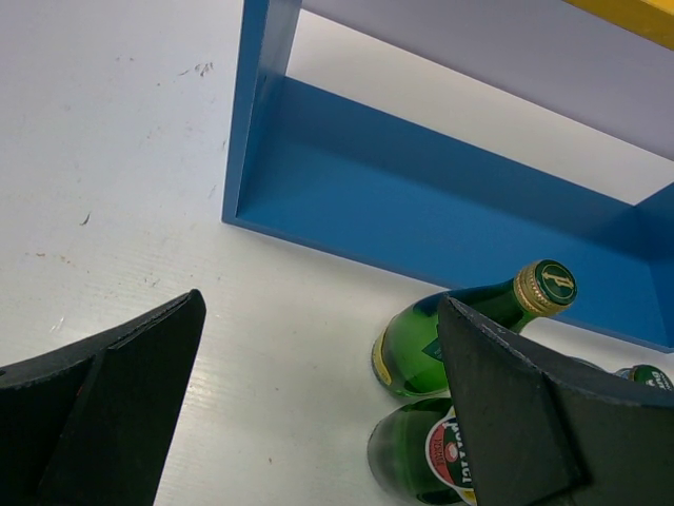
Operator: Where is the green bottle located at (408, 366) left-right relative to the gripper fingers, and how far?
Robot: right: 5.7 cm
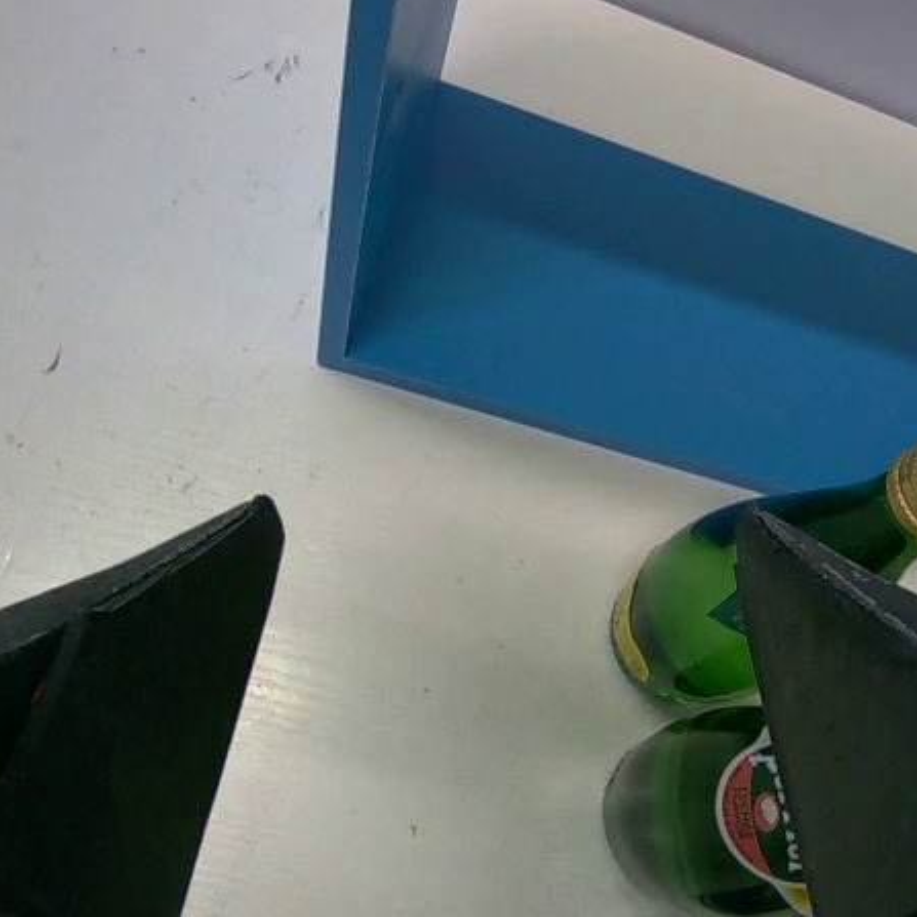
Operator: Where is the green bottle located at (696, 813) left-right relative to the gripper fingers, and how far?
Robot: right: 5.6 cm
